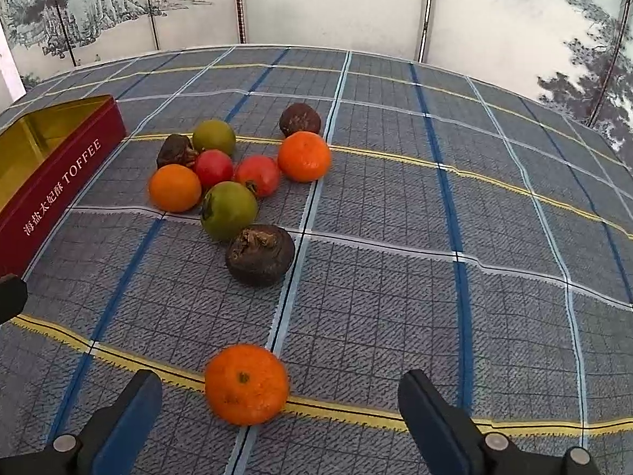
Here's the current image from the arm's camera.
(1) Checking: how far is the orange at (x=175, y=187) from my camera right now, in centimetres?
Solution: The orange at (x=175, y=187) sits about 21.2 cm away.
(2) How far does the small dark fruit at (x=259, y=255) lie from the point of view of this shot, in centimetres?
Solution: Close to 17.8 cm.
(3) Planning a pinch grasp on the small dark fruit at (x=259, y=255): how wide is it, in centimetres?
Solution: Somewhere near 3.6 cm.
